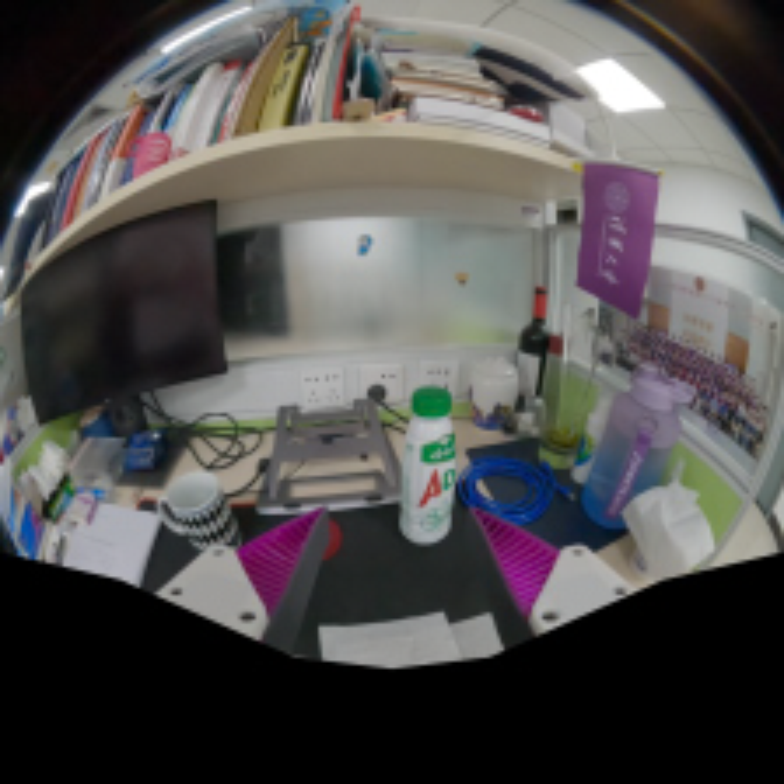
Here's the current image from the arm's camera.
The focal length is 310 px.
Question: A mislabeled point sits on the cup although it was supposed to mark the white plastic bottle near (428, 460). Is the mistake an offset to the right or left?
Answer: left

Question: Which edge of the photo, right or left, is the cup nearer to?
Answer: left

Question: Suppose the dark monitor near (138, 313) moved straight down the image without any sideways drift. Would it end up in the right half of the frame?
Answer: no

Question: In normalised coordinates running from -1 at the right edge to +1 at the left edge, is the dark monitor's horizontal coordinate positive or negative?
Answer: positive

